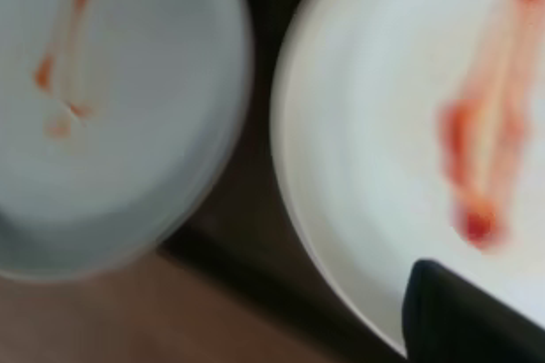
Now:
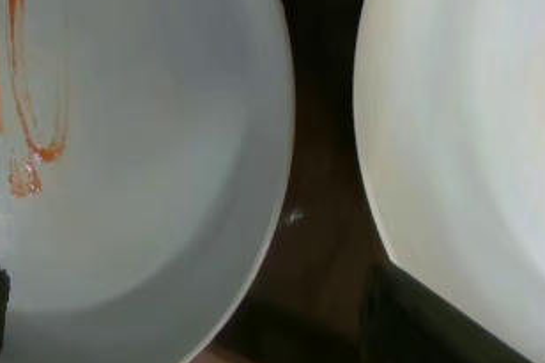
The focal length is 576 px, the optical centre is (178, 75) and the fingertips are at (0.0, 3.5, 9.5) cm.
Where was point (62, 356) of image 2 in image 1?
[62, 245]
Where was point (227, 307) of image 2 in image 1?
[175, 219]
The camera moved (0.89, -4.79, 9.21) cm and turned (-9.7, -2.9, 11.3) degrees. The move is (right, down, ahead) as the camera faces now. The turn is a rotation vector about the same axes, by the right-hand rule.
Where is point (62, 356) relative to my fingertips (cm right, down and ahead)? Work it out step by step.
Match in image 1: (62, 245)
Lens distortion: small
With the camera's turn undone = (62, 245) rotated by (9.7, 2.9, -11.3) degrees = (120, 158)
Parallax in y = 158 - 356 = -198 px
Pixels from centre = 158 - 75 = 83 px
Depth = (focal length × move down - pixels from centre × move ahead) / parallax = (576 × (-4.79) - 83 × 9.21) / (-198) = (-2759.04 - 764.43) / (-198) = -3523.47 / (-198) = 17.8 cm
Right of the camera = (x - centre x) × depth / focal length = (62 - 178) × 17.8 / 576 = -3.6 cm
Down from the camera = (y - centre y) × depth / focal length = (356 - 75) × 17.8 / 576 = 8.7 cm
From the fingertips = (right, down, depth) - fingertips = (-3.6, 8.7, 17.8) - (0.0, 3.5, 9.5) = (-3.6, 5.2, 8.3) cm
Would the fingertips close on that exact spot? no
